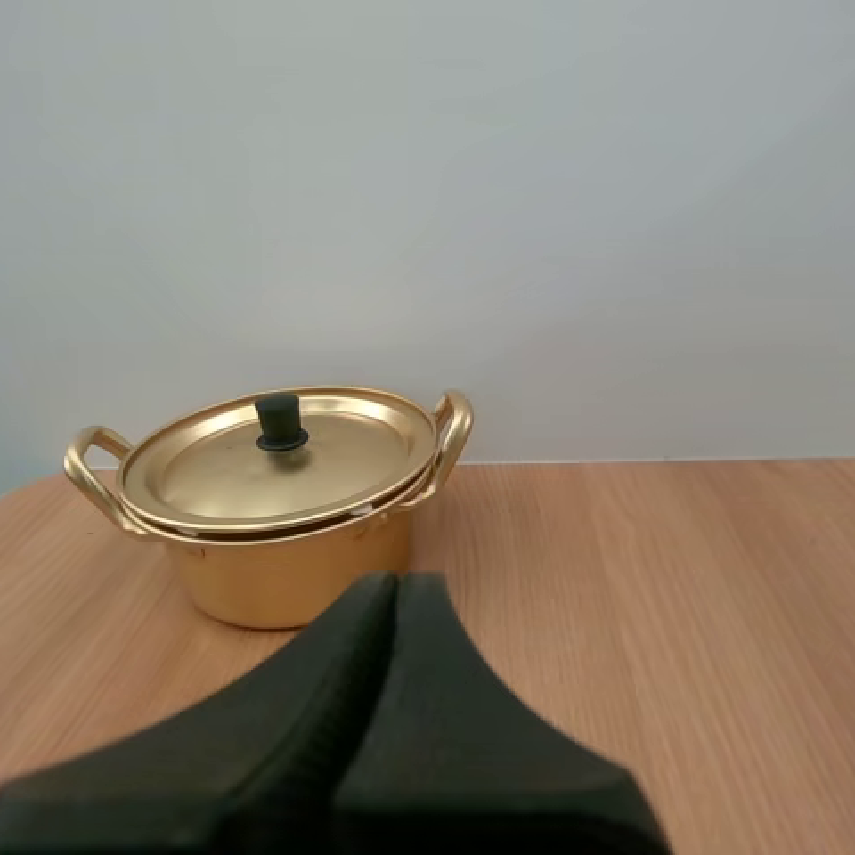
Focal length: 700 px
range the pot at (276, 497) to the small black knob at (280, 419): 2.0 inches.
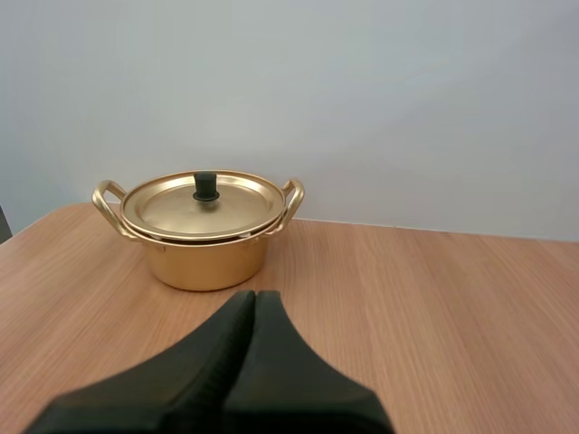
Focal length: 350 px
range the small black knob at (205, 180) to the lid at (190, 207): 1.2 inches.
